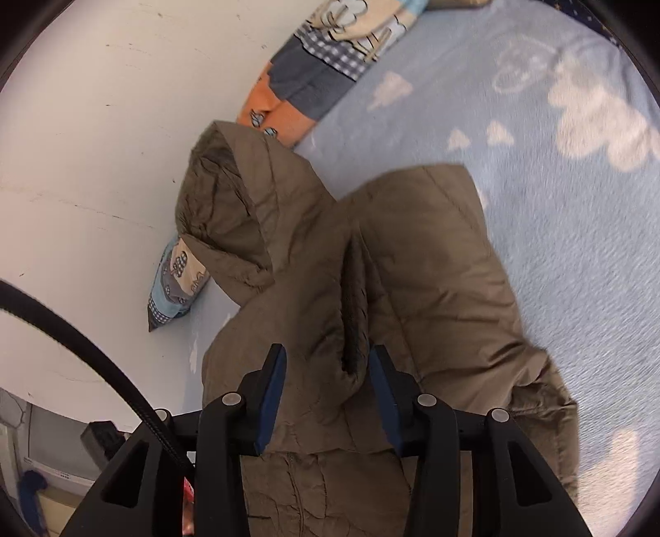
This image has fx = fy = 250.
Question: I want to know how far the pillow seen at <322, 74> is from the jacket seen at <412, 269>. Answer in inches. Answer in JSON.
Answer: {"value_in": 17.9}

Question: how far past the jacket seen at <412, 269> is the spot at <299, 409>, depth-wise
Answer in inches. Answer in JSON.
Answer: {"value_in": 1.4}

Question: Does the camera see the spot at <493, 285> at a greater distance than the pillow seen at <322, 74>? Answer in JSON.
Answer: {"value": false}

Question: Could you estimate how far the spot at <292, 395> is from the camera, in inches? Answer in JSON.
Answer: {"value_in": 7.5}

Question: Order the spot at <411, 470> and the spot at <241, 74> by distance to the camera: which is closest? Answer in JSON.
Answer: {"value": "spot at <411, 470>"}

